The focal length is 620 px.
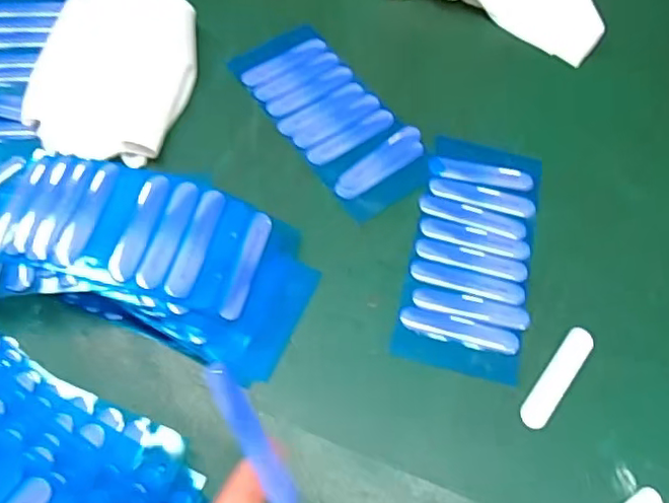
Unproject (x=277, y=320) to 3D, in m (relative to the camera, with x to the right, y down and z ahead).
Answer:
(-0.025, 0.030, 0.266)

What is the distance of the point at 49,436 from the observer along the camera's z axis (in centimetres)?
21.0

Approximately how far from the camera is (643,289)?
0.28 meters

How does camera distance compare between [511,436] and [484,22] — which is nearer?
[511,436]

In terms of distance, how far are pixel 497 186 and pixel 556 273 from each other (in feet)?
0.17

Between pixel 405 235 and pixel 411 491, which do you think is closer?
pixel 411 491

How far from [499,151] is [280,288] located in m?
0.13

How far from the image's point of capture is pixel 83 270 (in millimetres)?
260

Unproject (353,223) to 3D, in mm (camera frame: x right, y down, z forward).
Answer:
(9, -13, 294)

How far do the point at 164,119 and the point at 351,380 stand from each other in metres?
0.16

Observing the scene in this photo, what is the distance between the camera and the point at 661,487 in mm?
247

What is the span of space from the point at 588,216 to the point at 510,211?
38 mm

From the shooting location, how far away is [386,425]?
252 mm

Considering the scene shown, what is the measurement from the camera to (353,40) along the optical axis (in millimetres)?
352

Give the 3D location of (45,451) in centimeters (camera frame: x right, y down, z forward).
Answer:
(-9.5, 6.6, 20.4)

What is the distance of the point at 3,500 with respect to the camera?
0.635ft

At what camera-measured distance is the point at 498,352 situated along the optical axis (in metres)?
0.27

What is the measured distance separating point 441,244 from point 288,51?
13.9cm

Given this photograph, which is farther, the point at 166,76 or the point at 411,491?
the point at 166,76

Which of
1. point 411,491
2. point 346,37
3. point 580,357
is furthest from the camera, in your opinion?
point 346,37

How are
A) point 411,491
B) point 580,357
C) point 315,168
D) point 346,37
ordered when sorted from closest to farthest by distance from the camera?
point 411,491
point 580,357
point 315,168
point 346,37

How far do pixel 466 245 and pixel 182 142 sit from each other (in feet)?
0.48

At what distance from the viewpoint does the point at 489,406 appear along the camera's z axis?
0.26 metres
